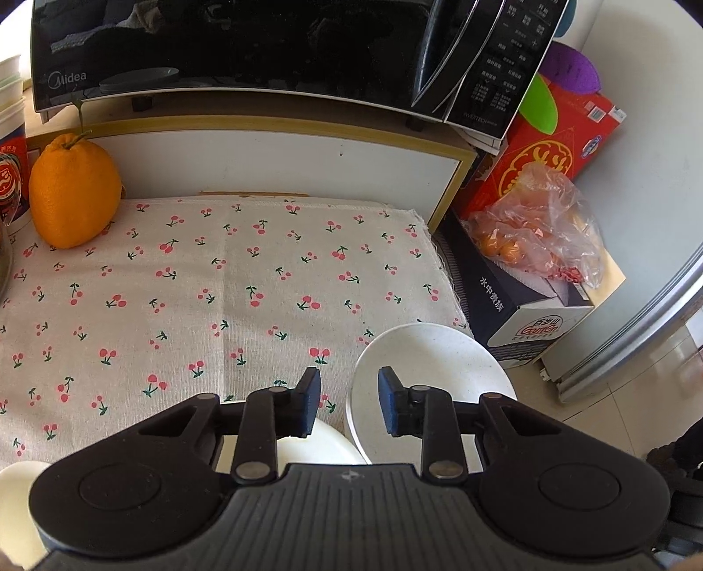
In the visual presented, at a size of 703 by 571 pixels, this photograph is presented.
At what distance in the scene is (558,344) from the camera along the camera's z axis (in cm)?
60.7

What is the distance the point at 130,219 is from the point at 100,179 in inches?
2.18

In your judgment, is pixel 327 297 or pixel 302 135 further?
pixel 302 135

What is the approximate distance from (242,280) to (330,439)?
14.2cm

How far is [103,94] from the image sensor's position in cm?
15.4

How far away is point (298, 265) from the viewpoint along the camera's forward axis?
26.1 cm

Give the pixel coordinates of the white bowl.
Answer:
(433,382)

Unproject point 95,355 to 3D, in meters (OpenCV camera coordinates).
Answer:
(-0.166, 0.038, 0.165)

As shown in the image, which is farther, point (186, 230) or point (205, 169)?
point (205, 169)

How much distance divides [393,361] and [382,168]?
0.751ft

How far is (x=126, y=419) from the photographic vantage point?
0.150 meters

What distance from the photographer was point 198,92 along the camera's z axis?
25.6cm

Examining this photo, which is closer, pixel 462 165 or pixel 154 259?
pixel 154 259

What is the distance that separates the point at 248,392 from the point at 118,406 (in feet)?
0.278

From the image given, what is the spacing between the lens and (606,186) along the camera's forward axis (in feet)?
1.494

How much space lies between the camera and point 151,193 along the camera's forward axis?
27.3cm

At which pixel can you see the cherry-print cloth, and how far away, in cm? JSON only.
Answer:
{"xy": [246, 281], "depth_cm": 23.7}

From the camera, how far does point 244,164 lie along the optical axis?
287mm

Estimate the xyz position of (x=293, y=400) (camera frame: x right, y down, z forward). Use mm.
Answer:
(-18, 33, 102)
